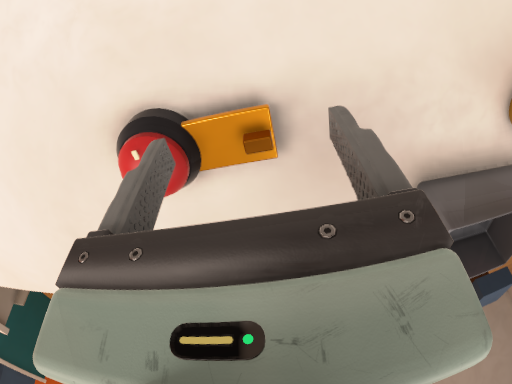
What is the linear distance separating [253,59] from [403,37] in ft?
0.458

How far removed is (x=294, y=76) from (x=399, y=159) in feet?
0.521

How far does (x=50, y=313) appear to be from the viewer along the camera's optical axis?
0.053 m

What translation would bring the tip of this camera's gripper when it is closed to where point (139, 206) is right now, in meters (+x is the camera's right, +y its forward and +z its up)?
(-0.047, -0.038, -0.039)

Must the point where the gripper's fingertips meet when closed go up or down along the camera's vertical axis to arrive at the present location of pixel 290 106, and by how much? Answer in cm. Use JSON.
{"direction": "up", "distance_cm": 4.7}

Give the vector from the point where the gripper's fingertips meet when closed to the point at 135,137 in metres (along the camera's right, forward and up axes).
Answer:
(-0.100, 0.063, 0.015)

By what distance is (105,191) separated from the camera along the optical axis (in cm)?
30.0

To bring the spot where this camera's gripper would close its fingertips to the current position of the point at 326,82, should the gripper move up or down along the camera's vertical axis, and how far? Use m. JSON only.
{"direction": "up", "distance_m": 0.066}

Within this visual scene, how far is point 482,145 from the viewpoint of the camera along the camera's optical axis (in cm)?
25.9

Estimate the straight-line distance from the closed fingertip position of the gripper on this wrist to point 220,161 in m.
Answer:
0.109

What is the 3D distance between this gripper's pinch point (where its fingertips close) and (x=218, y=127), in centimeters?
8.9

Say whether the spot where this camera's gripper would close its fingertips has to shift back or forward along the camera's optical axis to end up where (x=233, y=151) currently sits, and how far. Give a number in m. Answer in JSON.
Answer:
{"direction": "forward", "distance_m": 0.098}

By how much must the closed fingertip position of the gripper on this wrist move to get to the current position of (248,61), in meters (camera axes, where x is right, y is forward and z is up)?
(-0.001, 0.058, 0.079)

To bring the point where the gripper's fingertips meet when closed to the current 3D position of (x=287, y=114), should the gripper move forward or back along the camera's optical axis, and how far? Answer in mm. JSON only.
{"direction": "forward", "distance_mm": 93}

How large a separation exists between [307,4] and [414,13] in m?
0.100

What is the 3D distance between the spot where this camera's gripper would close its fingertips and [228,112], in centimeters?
8.6

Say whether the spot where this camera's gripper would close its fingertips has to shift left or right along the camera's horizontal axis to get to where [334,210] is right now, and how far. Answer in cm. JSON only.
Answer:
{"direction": "right", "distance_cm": 2.5}

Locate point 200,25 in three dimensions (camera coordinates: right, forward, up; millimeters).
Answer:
(-45, 184, 136)

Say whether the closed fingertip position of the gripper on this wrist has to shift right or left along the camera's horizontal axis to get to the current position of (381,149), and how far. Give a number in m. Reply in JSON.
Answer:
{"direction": "right", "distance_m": 0.057}

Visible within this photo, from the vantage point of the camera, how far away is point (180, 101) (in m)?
0.230
